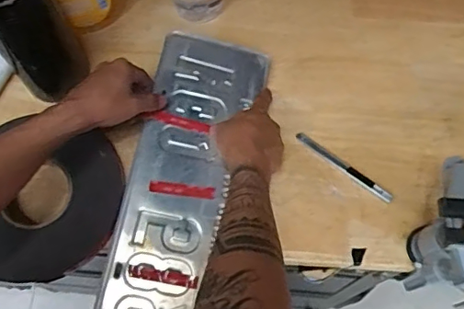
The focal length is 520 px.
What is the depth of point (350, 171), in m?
0.620
